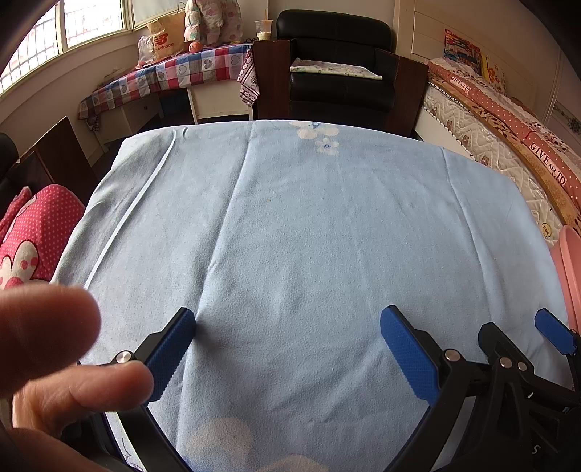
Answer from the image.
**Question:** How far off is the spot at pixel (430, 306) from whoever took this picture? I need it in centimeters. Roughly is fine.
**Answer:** 12 cm

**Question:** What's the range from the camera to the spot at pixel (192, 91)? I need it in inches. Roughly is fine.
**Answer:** 39 in

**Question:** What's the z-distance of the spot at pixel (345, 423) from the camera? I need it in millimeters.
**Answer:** 83 mm

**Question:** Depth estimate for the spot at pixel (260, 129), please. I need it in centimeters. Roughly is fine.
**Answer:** 21 cm

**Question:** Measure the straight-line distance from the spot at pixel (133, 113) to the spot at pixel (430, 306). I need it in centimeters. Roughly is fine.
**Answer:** 182 cm

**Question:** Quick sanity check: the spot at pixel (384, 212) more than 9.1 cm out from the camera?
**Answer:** yep

